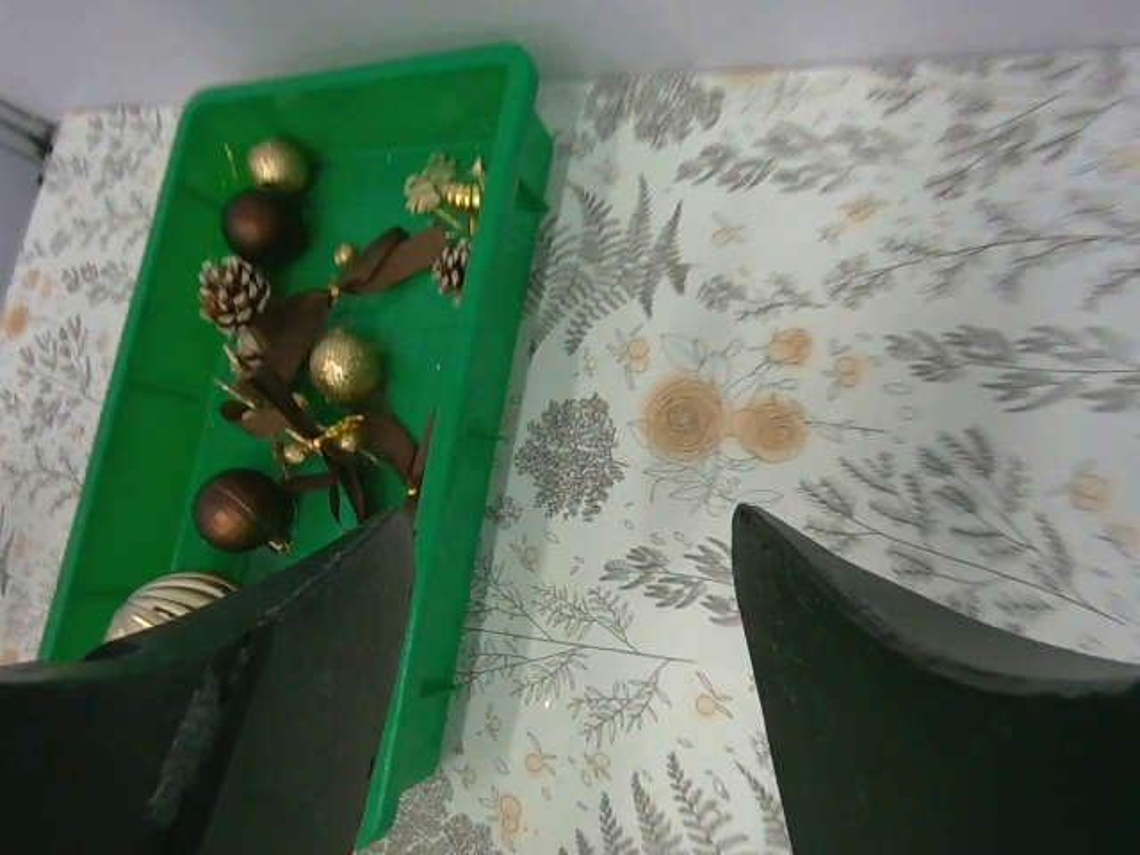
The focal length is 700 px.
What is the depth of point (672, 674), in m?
0.309
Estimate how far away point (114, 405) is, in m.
0.399
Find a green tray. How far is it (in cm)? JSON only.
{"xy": [369, 123], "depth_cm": 40.7}
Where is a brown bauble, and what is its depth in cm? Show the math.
Pixel: (262, 221)
Opposite edges: (223, 228), (307, 228)
Size in pixels = 307 − 223 = 84 px
Actual size ≈ 4.8 cm
Depth = focal length × actual size / size in pixels = 700 × 4.8 / 84 = 40.0 cm
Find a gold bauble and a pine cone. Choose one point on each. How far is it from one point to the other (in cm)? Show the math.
Gold bauble: pixel (342, 360), depth ≈ 37.1 cm
Pine cone: pixel (232, 289), depth ≈ 41.3 cm
Difference across the image ≈ 9.3 cm
Depth difference = 41.3 − 37.1 = 4.2 cm
Distance = √(difference across the image² + depth difference²) = √(9.3² + 4.2²) = 10.2 cm
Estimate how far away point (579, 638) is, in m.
0.329
